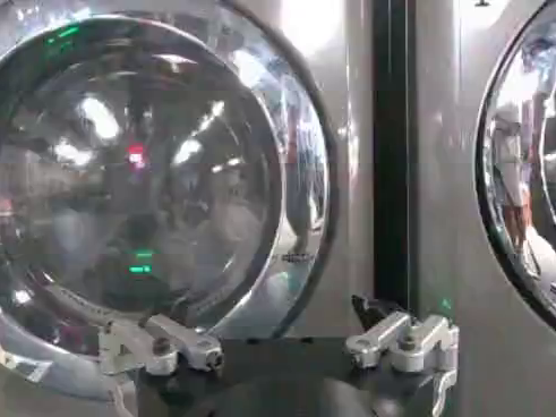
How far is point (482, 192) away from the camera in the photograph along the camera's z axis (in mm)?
568

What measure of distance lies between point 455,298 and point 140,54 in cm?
58.7

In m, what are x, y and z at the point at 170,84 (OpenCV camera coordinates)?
(-0.160, -0.183, 0.550)

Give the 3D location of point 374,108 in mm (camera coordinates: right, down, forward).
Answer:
(149, -156, 599)

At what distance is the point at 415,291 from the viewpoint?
587 mm

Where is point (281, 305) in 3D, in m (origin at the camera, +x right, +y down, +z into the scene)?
(0.004, 0.140, 0.540)

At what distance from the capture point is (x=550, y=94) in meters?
0.550

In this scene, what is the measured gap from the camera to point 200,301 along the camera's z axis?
0.556 m

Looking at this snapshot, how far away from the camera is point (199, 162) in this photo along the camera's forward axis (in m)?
0.556

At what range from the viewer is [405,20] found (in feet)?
1.853

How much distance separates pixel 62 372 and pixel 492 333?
62.0 centimetres

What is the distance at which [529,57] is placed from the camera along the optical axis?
0.544m

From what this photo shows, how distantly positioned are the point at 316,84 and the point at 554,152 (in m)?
0.367

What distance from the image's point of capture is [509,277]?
585 millimetres

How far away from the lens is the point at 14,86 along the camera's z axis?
49.6 centimetres

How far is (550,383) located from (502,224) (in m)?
0.260

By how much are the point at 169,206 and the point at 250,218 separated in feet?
0.406

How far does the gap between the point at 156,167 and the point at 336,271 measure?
0.313m
